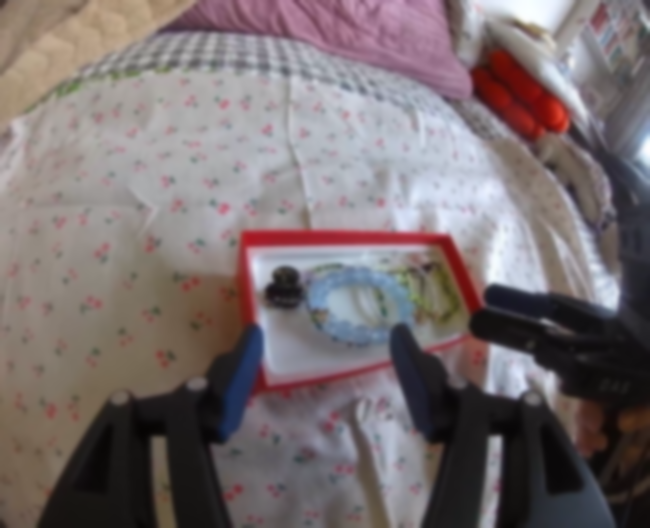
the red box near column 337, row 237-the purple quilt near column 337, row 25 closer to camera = The red box
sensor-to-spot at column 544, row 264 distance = 14.5 inches
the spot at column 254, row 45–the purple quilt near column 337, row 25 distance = 9.1 inches
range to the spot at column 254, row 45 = 12.4 inches
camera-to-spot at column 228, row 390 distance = 2.9 inches
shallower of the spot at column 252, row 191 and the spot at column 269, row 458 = The spot at column 269, row 458
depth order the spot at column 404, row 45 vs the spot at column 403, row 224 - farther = The spot at column 404, row 45
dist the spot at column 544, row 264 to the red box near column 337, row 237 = 16.6 inches
